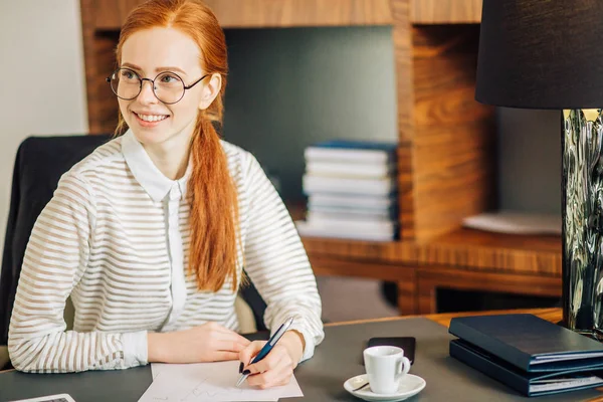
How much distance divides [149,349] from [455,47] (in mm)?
1295

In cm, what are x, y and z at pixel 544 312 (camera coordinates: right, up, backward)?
(46, -21, -172)

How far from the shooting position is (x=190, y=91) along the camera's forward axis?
155cm

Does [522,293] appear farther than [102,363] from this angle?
Yes

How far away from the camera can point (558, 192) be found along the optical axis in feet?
8.26

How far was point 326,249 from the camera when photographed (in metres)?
2.44

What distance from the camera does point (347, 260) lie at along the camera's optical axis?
242 cm

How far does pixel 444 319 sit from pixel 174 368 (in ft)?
1.73

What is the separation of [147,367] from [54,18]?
4.89 ft

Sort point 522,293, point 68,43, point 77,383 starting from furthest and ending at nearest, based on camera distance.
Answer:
point 68,43 → point 522,293 → point 77,383

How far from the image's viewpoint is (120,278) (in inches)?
62.6

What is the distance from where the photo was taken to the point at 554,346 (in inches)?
53.6

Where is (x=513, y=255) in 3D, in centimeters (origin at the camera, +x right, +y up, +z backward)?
(51, -13, -217)

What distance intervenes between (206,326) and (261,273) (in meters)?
0.23

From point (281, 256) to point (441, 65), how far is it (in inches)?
34.3

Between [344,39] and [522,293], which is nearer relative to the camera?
[522,293]

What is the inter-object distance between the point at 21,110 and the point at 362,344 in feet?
5.15

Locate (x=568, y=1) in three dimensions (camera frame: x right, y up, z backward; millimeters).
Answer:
(426, 318, -1439)

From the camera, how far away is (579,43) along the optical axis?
1440mm

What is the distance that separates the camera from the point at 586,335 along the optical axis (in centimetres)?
158

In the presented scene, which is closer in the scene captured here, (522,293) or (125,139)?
(125,139)

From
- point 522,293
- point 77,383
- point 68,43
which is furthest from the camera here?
point 68,43

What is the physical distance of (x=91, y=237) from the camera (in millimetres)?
1541
